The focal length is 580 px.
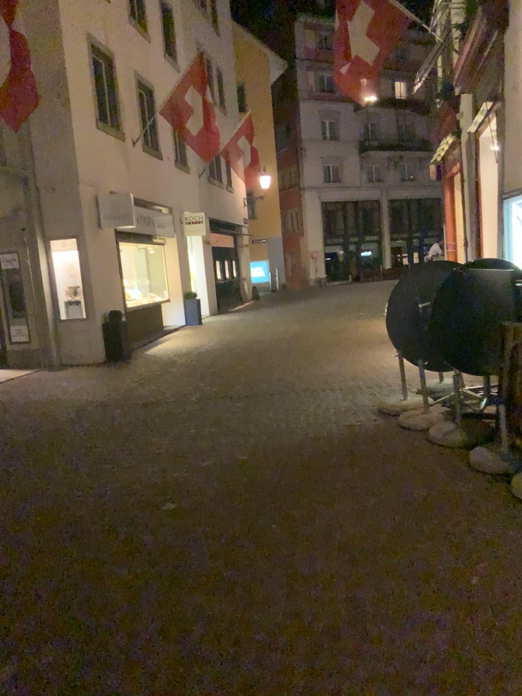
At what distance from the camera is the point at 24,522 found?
3799mm

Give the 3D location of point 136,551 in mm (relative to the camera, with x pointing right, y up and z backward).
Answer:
(-681, -1163, -3186)

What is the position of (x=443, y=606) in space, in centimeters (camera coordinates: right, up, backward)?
(74, -107, -234)

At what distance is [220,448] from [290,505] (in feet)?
4.56

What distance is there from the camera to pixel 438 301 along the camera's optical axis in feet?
15.7

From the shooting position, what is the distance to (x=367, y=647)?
7.13ft

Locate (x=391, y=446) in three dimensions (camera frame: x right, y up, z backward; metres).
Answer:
(0.97, -0.78, -4.27)

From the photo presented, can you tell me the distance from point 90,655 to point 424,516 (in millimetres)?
1774

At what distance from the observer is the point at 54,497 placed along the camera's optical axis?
415 cm

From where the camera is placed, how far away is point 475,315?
4500mm

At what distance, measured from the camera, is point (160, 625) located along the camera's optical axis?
2.49m

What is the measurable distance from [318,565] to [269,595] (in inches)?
12.1

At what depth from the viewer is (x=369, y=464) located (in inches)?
156

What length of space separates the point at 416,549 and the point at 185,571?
114 centimetres

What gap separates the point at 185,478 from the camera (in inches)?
166

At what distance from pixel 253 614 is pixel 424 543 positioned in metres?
0.92

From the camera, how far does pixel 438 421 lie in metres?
4.57
